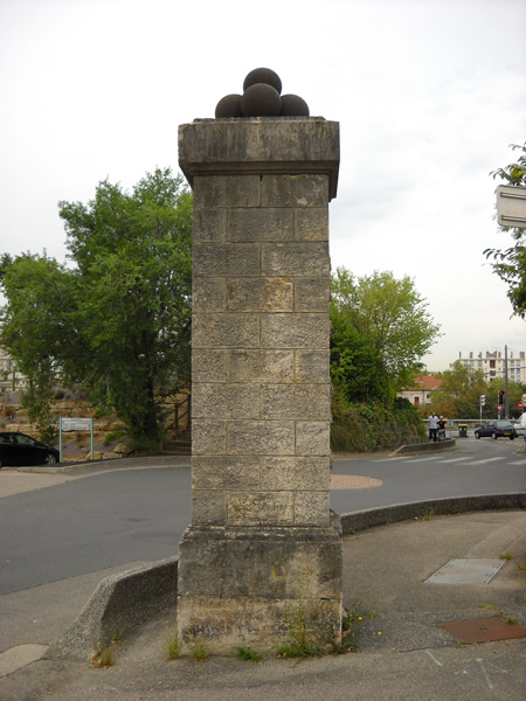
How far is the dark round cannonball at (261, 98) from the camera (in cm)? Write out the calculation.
Opposite edges: (241, 100), (280, 100)
True size ≈ 30.1 cm
Size in pixels = 280 − 241 = 39 px
Focal length ≈ 620 px
Distance = focal length × true size ÷ size in pixels = 620 × 30.1 ÷ 39 = 478.5 cm
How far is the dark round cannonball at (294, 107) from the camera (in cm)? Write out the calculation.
Opposite edges: (280, 108), (308, 108)
True size ≈ 21.9 cm
Size in pixels = 308 − 280 = 28 px
Distance = focal length × true size ÷ size in pixels = 620 × 21.9 ÷ 28 = 484.9 cm
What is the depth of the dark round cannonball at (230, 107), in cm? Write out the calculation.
Opposite edges: (215, 108), (241, 108)
True size ≈ 20.6 cm
Size in pixels = 241 − 215 = 26 px
Distance = focal length × true size ÷ size in pixels = 620 × 20.6 ÷ 26 = 491.2 cm
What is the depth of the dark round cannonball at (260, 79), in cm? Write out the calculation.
Opposite edges: (243, 82), (282, 85)
True size ≈ 31.0 cm
Size in pixels = √((282 − 243)² + (85 − 82)²) = 39 px
Distance = focal length × true size ÷ size in pixels = 620 × 31.0 ÷ 39 = 492.8 cm
